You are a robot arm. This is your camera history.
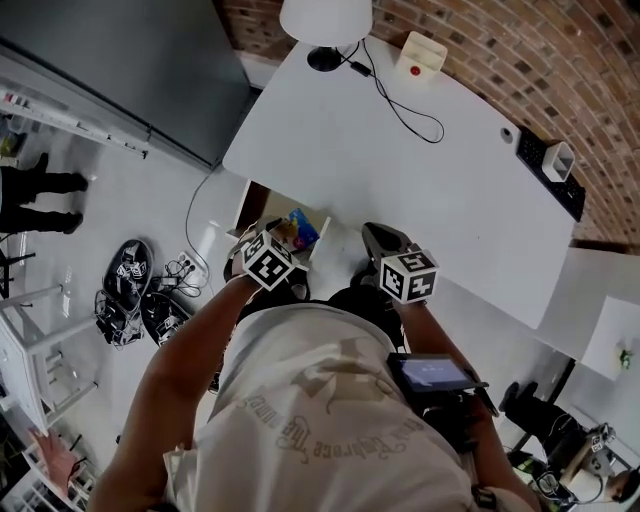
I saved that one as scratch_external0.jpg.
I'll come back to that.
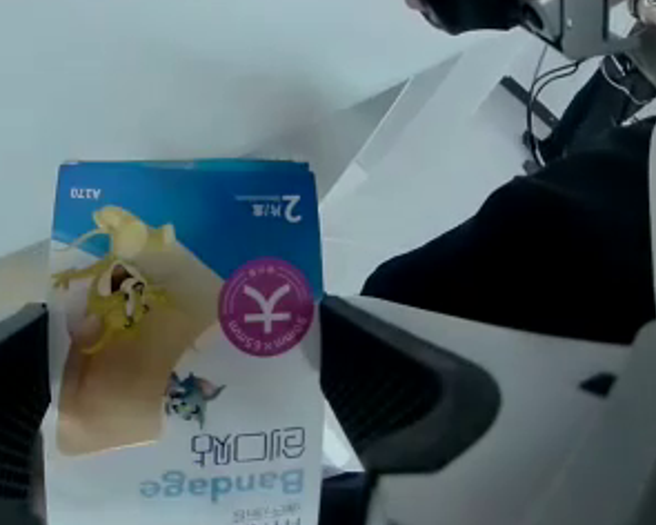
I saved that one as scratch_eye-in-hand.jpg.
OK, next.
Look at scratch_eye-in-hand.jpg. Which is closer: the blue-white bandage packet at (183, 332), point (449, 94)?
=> Pretty sure it's the blue-white bandage packet at (183, 332).
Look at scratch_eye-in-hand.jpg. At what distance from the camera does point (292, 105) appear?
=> 248 mm or so.
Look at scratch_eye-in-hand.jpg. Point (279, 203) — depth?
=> That's 101 mm.
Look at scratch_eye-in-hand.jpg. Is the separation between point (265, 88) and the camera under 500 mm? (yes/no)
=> yes
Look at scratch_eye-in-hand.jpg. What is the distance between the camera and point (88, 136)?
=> I'd estimate 161 mm.
